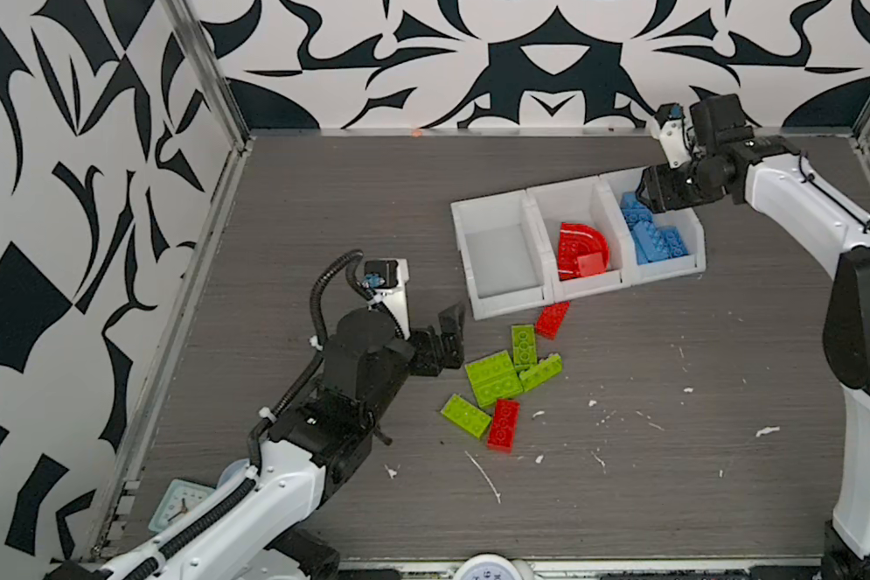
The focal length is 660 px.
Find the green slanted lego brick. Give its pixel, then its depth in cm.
(548, 370), 92.9 cm
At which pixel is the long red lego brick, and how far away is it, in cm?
(549, 323), 97.9 cm
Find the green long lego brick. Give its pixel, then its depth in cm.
(524, 336), 94.8 cm
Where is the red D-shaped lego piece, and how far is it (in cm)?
(581, 250), 103.8 cm
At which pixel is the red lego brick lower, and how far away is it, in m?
(504, 416), 0.882 m
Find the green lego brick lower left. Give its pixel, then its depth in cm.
(463, 413), 88.3 cm
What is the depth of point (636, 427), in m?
0.898
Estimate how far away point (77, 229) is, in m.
0.863
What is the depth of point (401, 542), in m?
0.806
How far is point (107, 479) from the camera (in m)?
0.889
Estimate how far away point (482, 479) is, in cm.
85.1
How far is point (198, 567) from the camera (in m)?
0.465
